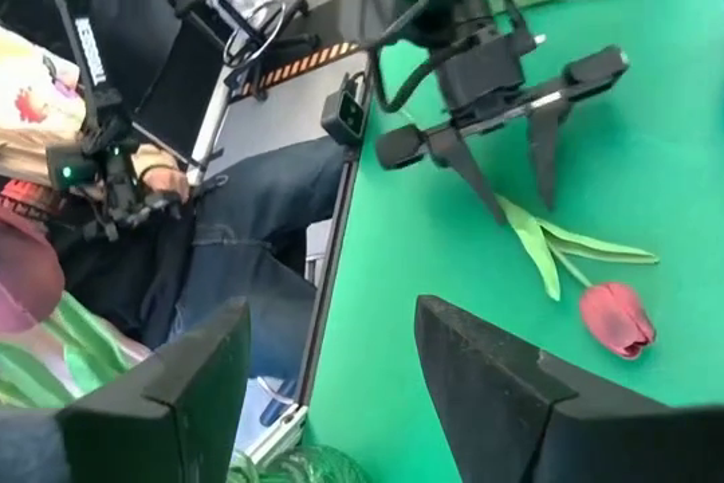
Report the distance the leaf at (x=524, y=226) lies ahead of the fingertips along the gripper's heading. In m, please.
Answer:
Roughly 0.237 m.
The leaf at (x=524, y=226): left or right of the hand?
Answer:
Right.
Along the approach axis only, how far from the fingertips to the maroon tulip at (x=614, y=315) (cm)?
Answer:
The maroon tulip at (x=614, y=315) is 13.6 cm ahead.
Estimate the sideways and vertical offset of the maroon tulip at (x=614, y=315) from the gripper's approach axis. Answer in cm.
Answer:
Go 18.5 cm to the right and 8.2 cm down.
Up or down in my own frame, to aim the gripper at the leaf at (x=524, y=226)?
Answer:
For pointing at the leaf at (x=524, y=226), the required vertical shift in gripper coordinates is down.
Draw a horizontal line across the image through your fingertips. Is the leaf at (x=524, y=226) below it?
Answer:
No.
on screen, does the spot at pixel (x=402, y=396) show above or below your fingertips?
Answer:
The spot at pixel (x=402, y=396) appears below the fingertips in the 2D image.
